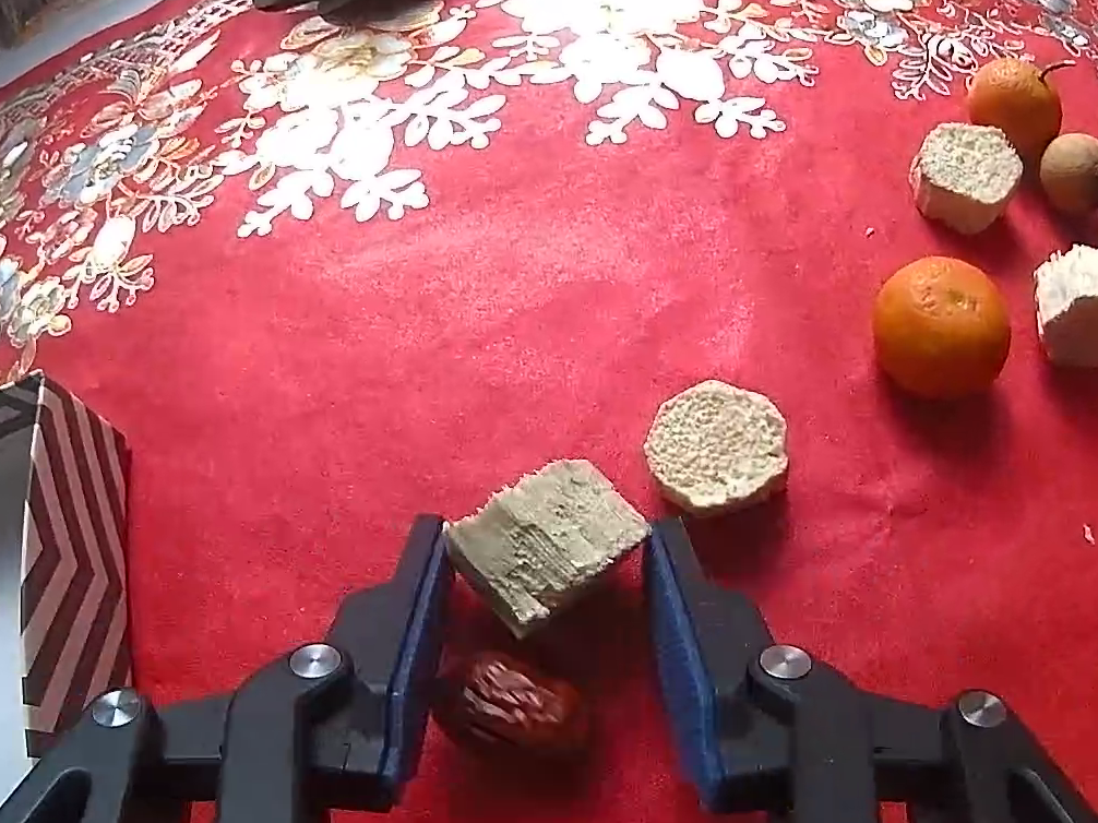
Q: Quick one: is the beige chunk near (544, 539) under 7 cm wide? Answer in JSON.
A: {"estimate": true}
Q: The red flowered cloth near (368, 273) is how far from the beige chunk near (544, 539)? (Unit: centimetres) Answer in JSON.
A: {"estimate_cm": 9.6}
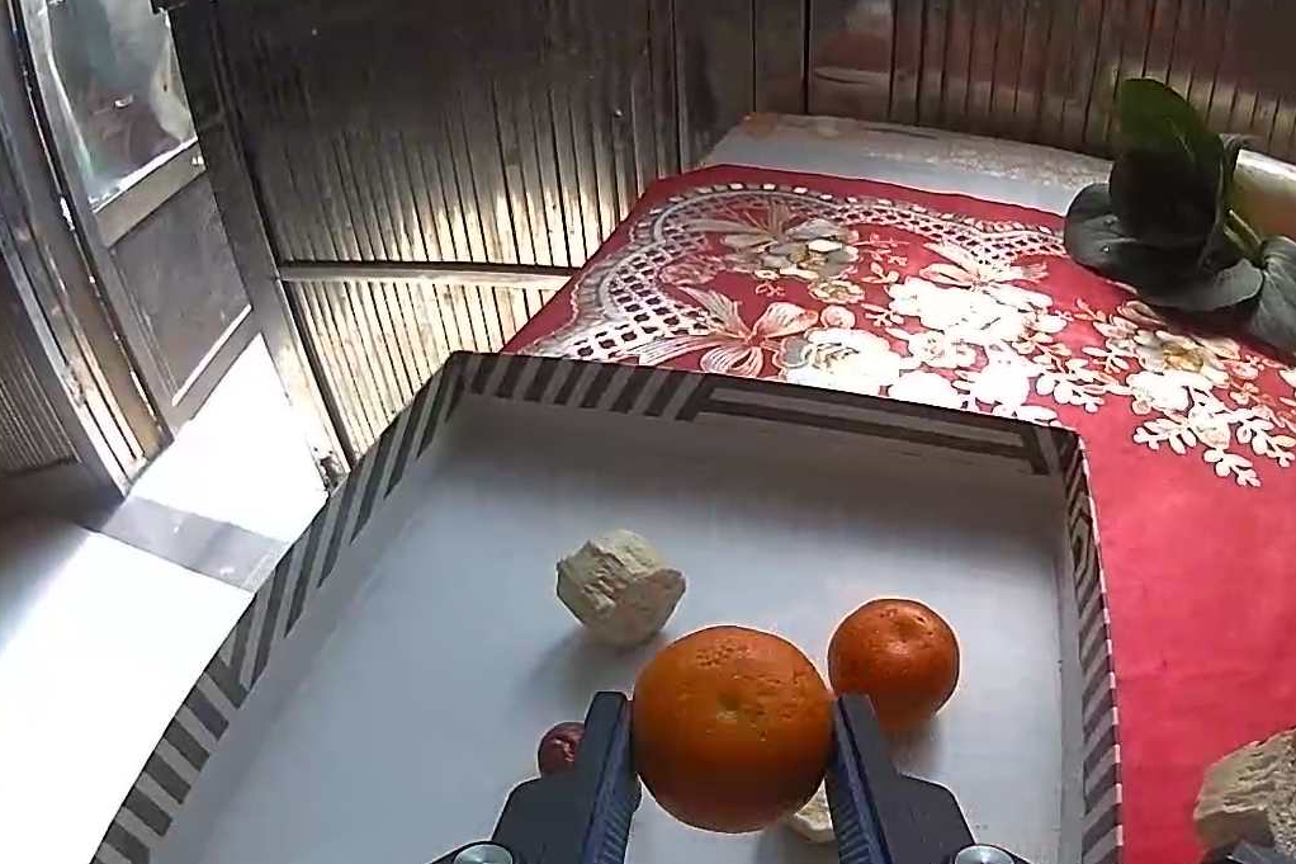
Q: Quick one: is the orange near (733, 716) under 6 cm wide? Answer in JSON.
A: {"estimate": true}
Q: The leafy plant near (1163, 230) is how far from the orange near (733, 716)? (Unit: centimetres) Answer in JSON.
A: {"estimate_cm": 40.4}
